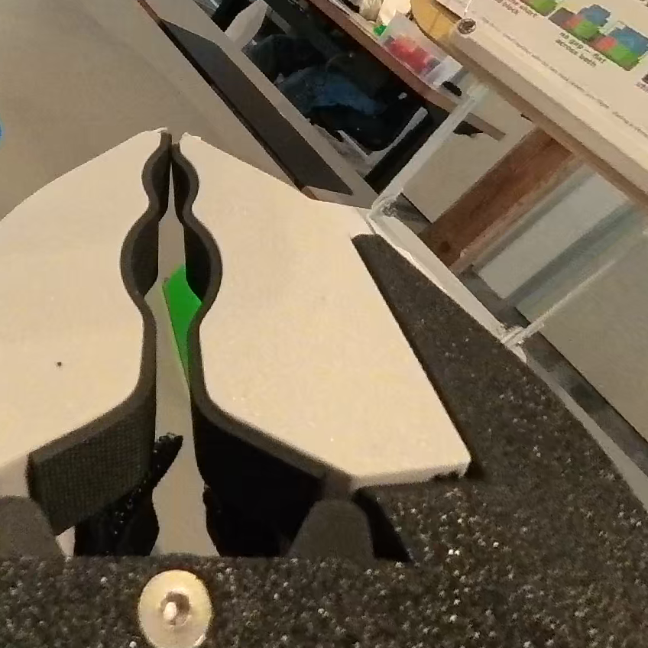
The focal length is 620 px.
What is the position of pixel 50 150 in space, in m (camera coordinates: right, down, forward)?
(-0.134, -0.085, 0.271)

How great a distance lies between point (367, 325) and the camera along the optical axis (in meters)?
0.09

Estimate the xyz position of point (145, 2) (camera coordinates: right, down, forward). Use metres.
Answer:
(-0.185, -0.341, 0.576)

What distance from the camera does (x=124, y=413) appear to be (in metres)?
0.07

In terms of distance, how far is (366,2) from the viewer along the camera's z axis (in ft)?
6.98

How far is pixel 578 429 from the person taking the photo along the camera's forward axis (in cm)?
7.9

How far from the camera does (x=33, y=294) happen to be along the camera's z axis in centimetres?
7.8

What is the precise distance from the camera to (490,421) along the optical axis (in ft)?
0.25

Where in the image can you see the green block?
(180, 307)

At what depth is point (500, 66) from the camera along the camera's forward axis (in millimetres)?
423

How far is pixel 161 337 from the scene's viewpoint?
0.24 m
